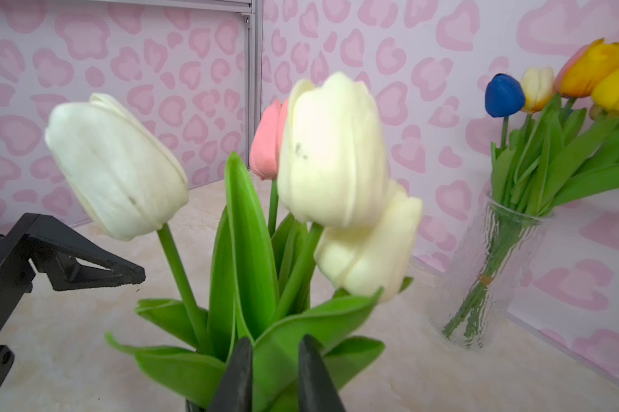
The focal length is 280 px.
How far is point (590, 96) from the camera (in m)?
0.249
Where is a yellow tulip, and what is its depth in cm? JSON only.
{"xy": [597, 60], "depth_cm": 23.7}
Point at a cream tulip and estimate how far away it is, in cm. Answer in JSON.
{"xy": [123, 172], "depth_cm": 8.1}
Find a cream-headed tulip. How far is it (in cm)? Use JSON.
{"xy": [332, 156], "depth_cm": 7.5}
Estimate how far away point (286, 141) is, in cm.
8.3
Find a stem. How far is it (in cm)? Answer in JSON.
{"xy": [205, 342], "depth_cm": 12.9}
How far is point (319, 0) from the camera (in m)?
0.573
